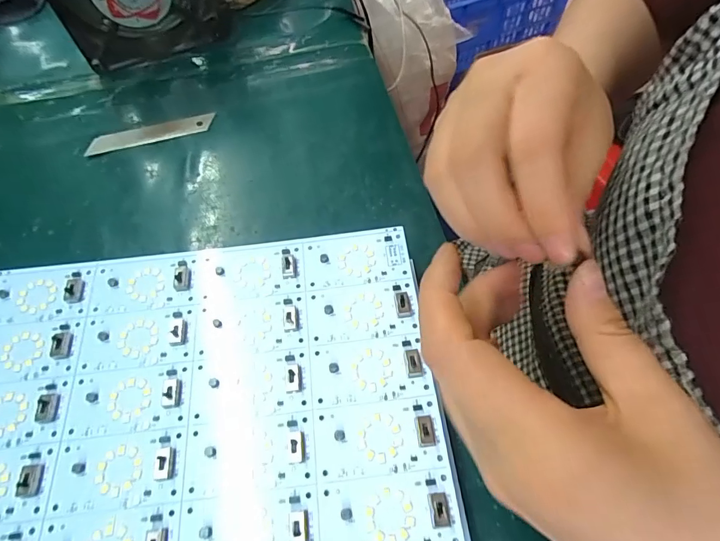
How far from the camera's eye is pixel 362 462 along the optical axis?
194 millimetres

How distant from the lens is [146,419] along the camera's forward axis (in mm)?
207

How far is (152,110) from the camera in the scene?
0.35m

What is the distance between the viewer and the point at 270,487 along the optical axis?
191 mm

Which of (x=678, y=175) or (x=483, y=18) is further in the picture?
(x=483, y=18)

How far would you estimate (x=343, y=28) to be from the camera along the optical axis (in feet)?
1.29

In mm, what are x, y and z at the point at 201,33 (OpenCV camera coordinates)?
(-147, -219, 393)

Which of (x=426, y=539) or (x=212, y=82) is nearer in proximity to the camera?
(x=426, y=539)

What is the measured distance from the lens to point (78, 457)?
199 millimetres

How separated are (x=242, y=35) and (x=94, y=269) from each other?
268 millimetres

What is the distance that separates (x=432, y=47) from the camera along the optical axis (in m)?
0.74

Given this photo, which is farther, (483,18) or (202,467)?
(483,18)

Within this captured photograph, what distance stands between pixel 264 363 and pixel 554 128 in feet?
0.55

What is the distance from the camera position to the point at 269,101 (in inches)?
14.02

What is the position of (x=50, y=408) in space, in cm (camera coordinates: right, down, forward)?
(-15.1, 6.7, 20.8)

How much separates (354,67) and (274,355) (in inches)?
10.67

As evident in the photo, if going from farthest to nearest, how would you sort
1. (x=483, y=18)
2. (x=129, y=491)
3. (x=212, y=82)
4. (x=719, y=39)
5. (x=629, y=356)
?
(x=483, y=18) > (x=212, y=82) > (x=129, y=491) > (x=719, y=39) > (x=629, y=356)

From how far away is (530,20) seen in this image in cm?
111.2

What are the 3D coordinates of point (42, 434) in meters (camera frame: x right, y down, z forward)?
(-0.152, 0.079, 0.204)

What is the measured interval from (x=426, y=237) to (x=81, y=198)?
0.25 meters

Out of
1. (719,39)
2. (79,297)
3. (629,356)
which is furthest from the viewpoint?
(79,297)

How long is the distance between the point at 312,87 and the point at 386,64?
35.6 centimetres

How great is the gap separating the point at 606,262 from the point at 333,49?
304mm
